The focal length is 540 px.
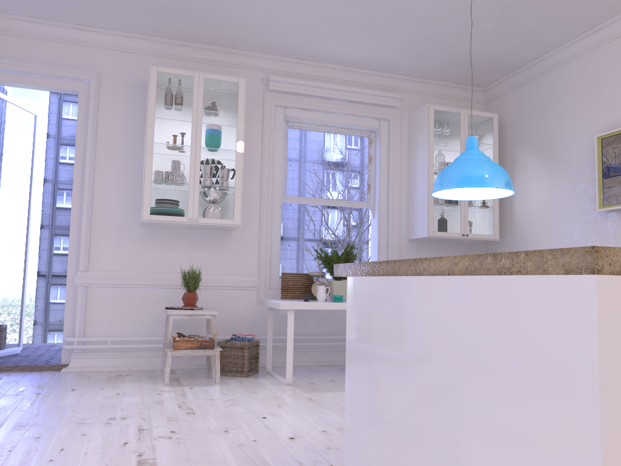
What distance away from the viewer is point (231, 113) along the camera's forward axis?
465 cm

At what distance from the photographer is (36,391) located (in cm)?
363

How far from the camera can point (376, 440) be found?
154 centimetres

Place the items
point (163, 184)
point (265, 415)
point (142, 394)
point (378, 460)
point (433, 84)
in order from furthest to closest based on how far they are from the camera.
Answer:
point (433, 84), point (163, 184), point (142, 394), point (265, 415), point (378, 460)

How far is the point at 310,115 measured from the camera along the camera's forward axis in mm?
5335

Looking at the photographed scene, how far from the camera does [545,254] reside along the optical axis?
3.09 feet

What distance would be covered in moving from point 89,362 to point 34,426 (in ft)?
5.78

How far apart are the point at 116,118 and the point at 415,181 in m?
2.89

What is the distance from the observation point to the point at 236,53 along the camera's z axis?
16.6 ft

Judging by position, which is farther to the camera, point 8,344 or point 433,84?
point 433,84

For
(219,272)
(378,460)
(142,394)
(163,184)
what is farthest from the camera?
(219,272)

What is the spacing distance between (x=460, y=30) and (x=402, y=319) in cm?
382

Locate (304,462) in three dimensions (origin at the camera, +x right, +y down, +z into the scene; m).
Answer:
(-0.03, 0.99, 2.33)

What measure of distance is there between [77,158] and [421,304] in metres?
4.10

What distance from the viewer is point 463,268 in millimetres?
1175

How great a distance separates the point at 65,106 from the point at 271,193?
14.2ft

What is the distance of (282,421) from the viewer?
3.00 meters

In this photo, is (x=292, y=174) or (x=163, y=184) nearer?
(x=163, y=184)

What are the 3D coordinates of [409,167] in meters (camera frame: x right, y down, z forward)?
(1.02, -0.68, 5.56)

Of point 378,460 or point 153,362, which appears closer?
point 378,460

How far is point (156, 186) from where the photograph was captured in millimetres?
4402

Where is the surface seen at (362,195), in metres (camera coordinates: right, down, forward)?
(0.54, -0.39, 5.57)

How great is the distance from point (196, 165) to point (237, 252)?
918mm
